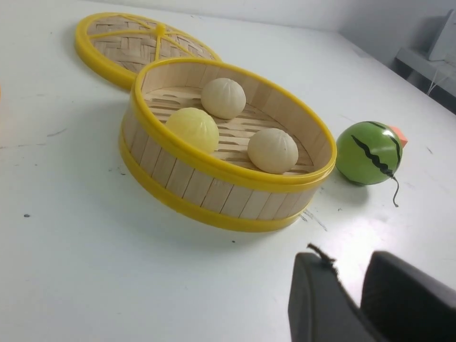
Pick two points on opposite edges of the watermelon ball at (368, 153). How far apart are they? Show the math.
True size: about 7.3 cm
Edges: (368, 184), (370, 121)
Apparent size = sqrt((370 - 368)^2 + (184 - 121)^2) = 63 px
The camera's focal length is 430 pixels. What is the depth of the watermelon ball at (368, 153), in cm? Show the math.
Depth = focal length * true size / apparent size = 430 * 7.3 / 63 = 49.8 cm
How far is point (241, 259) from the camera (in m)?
0.372
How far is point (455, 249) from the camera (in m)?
0.491
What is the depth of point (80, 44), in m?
0.550
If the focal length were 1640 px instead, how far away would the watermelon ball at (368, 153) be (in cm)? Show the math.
Depth = focal length * true size / apparent size = 1640 * 7.3 / 63 = 190.0 cm
